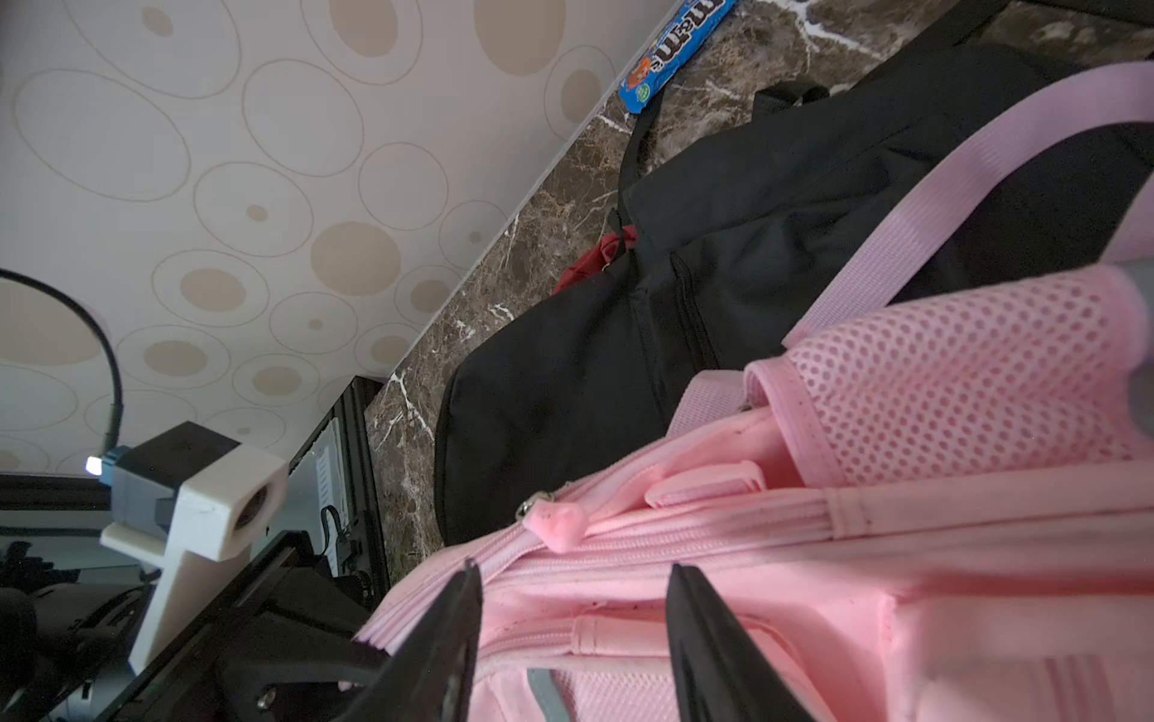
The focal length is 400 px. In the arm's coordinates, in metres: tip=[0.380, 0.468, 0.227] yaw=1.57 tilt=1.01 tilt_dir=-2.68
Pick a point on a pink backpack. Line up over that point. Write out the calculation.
Pink backpack: at (903, 487)
Spot straight below the gripper: (643, 579)
Error right in the picture ≈ 0.068 m
Error up in the picture ≈ 0.021 m
Picture right, in the arm's axes = (cos(yaw), sin(yaw)) = (cos(1.57), sin(1.57)) = (0.001, 1.000)
Picture up, in the arm's axes = (-sin(yaw), cos(yaw)) = (-1.000, 0.001)
Move = error right × picture right + error up × picture up = 0.068 × (0.001, 1.000) + 0.021 × (-1.000, 0.001) = (-0.021, 0.068) m
Target = tip + move = (0.380, 0.468) + (-0.021, 0.068) = (0.359, 0.536) m
Distance to move = √((-0.021)² + 0.068²) = 0.071 m
Already lined up (within 0.02 m)? 0.071 ≥ 0.02, so no
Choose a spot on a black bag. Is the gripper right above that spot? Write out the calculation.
Black bag: at (755, 214)
Spot straight below the gripper: (643, 579)
Error right in the picture ≈ 0.036 m
Error up in the picture ≈ 0.182 m
Picture right, in the arm's axes = (cos(yaw), sin(yaw)) = (cos(1.57), sin(1.57)) = (0.001, 1.000)
Picture up, in the arm's axes = (-sin(yaw), cos(yaw)) = (-1.000, 0.001)
Move = error right × picture right + error up × picture up = 0.036 × (0.001, 1.000) + 0.182 × (-1.000, 0.001) = (-0.182, 0.036) m
Target = tip + move = (0.380, 0.468) + (-0.182, 0.036) = (0.198, 0.504) m
Distance to move = √((-0.182)² + 0.036²) = 0.186 m
Lined up (within 0.02 m)? 0.186 ≥ 0.02, so no
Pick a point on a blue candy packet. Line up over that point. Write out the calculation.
Blue candy packet: at (647, 83)
Spot straight below the gripper: (643, 579)
Error right in the picture ≈ -0.043 m
Error up in the picture ≈ 0.407 m
Picture right, in the arm's axes = (cos(yaw), sin(yaw)) = (cos(1.57), sin(1.57)) = (0.001, 1.000)
Picture up, in the arm's axes = (-sin(yaw), cos(yaw)) = (-1.000, 0.001)
Move = error right × picture right + error up × picture up = -0.043 × (0.001, 1.000) + 0.407 × (-1.000, 0.001) = (-0.407, -0.043) m
Target = tip + move = (0.380, 0.468) + (-0.407, -0.043) = (-0.027, 0.425) m
Distance to move = √((-0.407)² + (-0.043)²) = 0.409 m
Already lined up (within 0.02 m)? 0.409 ≥ 0.02, so no
